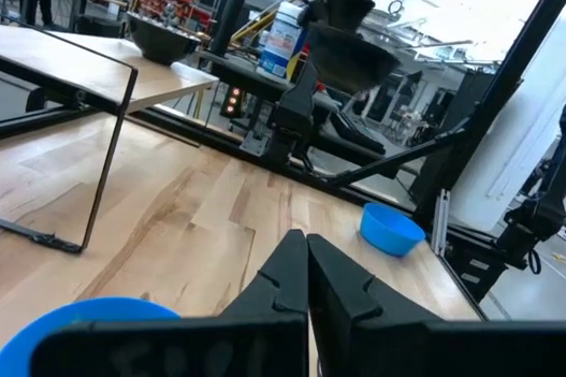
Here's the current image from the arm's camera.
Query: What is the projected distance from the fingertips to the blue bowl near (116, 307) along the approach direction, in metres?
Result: About 0.106 m.
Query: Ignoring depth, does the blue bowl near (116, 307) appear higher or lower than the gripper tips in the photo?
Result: In the photo, the blue bowl near (116, 307) appears lower than the gripper tips.
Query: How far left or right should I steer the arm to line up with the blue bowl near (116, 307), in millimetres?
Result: Probably 126 mm left.
